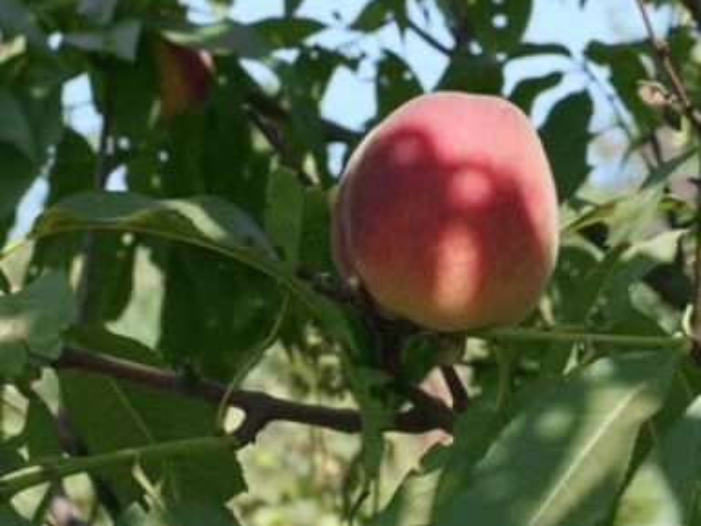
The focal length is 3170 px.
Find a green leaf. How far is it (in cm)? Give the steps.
Position in the image: (229, 243)
Opposite edges: (86, 192), (382, 378)
Span in the image = sqrt((382 - 86)**2 + (378 - 192)**2) = 350 px
True span ~ 10.1 cm
Distance from the camera = focal length * true span / span in the image = 3170 * 10.1 / 350 = 91.5 cm
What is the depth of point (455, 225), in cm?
92.6
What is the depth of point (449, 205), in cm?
92.7
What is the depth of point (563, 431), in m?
0.86
